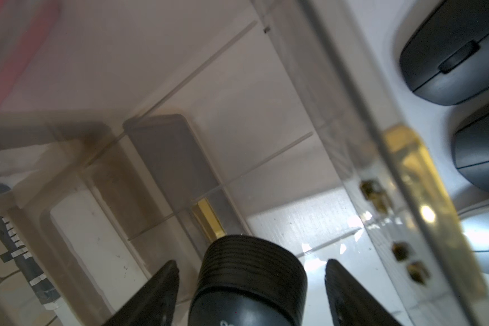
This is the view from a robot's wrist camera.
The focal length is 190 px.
[request] How much left-right adjustment before the fingers are lined up with the black mouse at <458, 54>, in metres?
[reply] It's 0.123 m right.
[request] If the end effector should aim straight at the beige plastic organiser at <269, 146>, what in-plane move is needed, in metres?
[reply] 0.018 m right and 0.024 m up should do it.
[request] From the hand camera, give the black mouse at <458, 54>'s vertical offset from the gripper centerline. (Unit: metres)
[reply] It's 0.093 m up.
[request] What is the depth gap between the gripper fingertips and the black mouse at <458, 54>, along the approach direction only, in metres?
[reply] Something like 0.065 m.
